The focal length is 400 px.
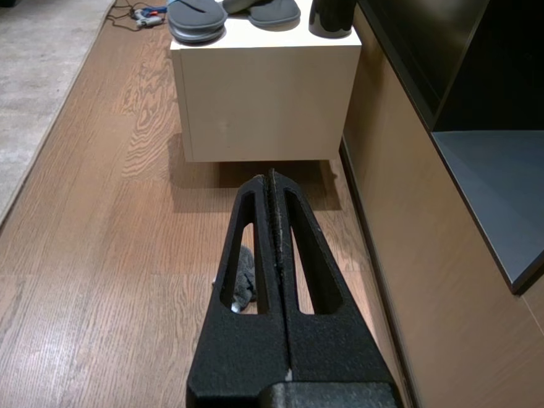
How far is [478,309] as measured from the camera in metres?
0.53

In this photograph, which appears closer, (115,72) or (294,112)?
(294,112)

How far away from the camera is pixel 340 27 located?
2.681 ft

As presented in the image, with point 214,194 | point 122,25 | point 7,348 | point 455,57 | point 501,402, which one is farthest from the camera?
point 122,25

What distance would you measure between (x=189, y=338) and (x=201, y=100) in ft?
1.64

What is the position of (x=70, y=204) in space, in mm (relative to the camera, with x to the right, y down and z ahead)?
(-534, 1, 1002)

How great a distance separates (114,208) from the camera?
1006mm

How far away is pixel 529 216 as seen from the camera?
53.2 cm

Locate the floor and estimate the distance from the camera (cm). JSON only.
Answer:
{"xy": [99, 240], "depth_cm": 93.2}

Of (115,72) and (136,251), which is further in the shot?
(115,72)

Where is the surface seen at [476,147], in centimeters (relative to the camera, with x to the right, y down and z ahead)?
(31.1, -8.7, 64.1)

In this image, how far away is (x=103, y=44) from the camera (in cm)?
159.5

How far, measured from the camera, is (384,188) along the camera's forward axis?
2.826 feet

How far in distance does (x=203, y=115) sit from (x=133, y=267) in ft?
1.25

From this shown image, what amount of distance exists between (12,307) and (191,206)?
0.46 metres

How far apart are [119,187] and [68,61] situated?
77.7 cm

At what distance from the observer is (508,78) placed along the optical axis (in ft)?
2.03

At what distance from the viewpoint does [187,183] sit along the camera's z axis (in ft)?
3.56
